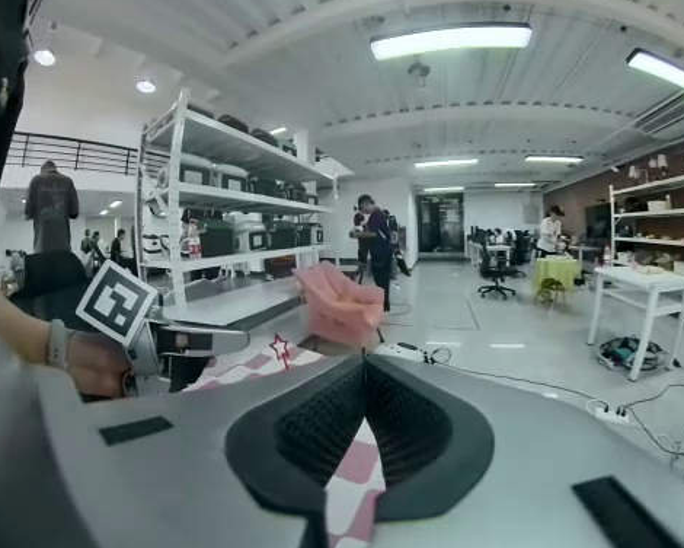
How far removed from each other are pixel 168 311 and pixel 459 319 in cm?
302.9

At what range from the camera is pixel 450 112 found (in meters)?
2.420

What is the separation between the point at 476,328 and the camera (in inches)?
90.86

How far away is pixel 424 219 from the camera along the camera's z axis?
5451 millimetres

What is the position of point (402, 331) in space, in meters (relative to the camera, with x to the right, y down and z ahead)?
(0.697, 0.686, 2.504)

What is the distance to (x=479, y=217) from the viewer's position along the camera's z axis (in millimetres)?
5000

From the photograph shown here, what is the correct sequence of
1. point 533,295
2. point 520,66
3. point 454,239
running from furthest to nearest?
point 454,239, point 533,295, point 520,66

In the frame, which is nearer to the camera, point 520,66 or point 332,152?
point 520,66

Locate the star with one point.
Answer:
(284, 344)

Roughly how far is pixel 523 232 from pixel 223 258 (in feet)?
21.361

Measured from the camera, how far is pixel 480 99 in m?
2.068

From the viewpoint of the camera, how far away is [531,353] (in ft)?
5.347

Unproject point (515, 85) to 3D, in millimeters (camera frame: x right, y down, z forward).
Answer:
(2058, -2235, 1586)

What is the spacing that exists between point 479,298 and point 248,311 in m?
3.424

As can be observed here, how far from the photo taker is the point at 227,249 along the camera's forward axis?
1.450 m

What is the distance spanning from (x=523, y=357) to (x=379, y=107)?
3554 mm

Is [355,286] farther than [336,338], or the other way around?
[355,286]

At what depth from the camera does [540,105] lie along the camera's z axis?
180.9 centimetres
